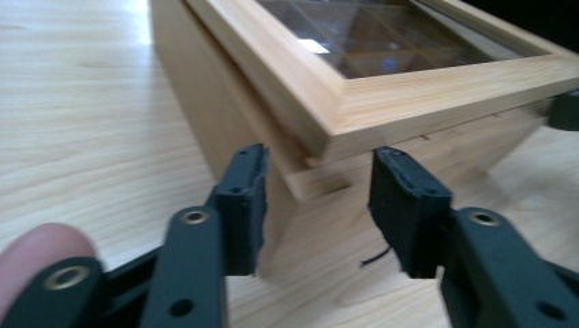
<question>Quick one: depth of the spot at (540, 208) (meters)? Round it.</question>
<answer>0.25</answer>
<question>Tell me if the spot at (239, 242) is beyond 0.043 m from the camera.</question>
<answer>yes</answer>
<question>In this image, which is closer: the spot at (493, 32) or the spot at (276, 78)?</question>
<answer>spot at (276, 78)</answer>
